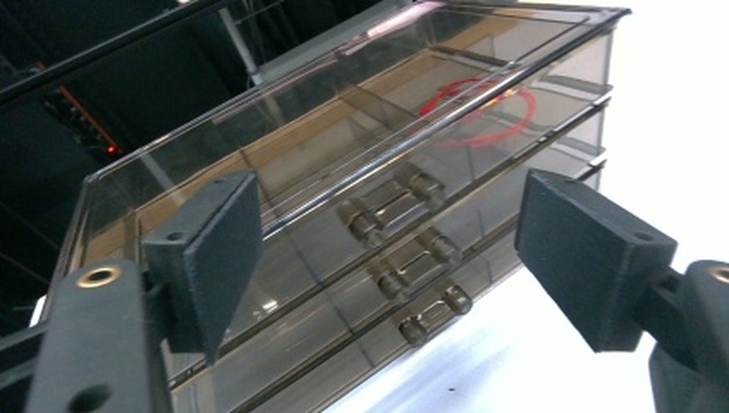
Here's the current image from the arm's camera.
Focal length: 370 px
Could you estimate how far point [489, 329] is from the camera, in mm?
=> 179
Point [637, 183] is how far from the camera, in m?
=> 0.214
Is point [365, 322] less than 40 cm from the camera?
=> yes
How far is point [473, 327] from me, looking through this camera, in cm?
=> 18.2
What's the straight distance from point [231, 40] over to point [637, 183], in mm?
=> 1607
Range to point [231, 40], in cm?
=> 150.3
